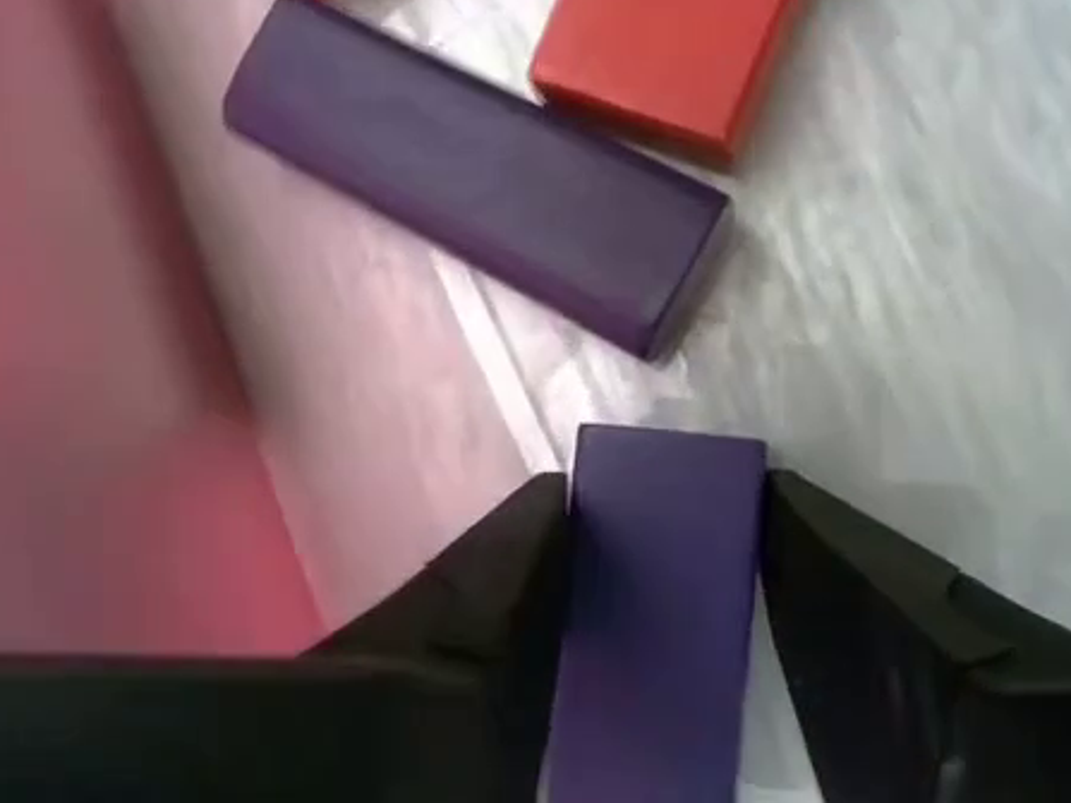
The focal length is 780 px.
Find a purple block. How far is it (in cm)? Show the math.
Pixel: (662, 588)
Endpoints: (569, 612), (750, 629)
Apparent span = √((750 - 569)² + (629 - 612)²) = 182 px
Physical span ≈ 2.1 cm
Depth = focal length · physical span / apparent span = 780 · 2.1 / 182 = 9.0 cm
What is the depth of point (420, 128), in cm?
9.5
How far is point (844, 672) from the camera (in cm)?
7.6
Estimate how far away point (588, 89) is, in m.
0.093
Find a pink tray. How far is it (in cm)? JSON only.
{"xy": [37, 420], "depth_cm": 8.8}
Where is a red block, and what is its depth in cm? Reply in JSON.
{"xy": [672, 37], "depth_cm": 9.4}
